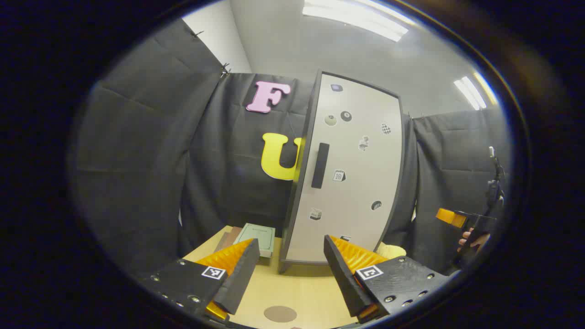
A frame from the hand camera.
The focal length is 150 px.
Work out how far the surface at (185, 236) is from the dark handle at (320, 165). The Euclidean distance from the surface at (185, 236) to the dark handle at (320, 165) measures 121.9 cm.
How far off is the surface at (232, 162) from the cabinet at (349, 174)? The cabinet at (349, 174) and the surface at (232, 162) are 82.0 cm apart.
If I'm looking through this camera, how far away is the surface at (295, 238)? Seen from the camera, the surface at (295, 238) lies at a depth of 48.6 cm.
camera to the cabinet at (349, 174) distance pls From where the picture was taken, the cabinet at (349, 174) is about 48.7 cm away.
